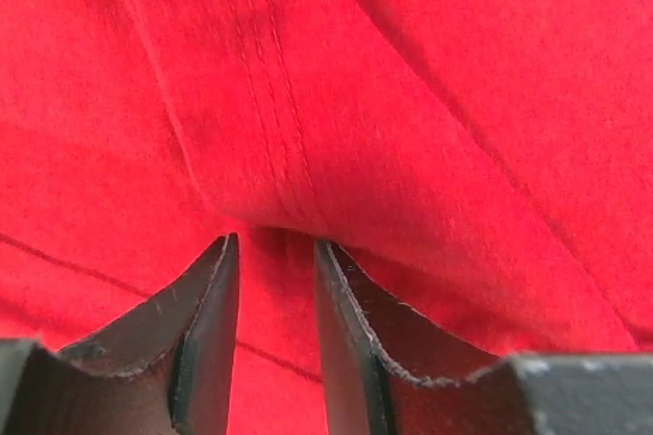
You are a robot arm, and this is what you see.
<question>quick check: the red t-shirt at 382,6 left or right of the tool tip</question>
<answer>Right</answer>
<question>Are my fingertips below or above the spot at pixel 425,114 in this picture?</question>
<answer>Below</answer>
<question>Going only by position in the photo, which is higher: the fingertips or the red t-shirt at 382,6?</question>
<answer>The red t-shirt at 382,6</answer>
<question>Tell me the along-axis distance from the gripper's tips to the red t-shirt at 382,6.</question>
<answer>Roughly 35 millimeters</answer>
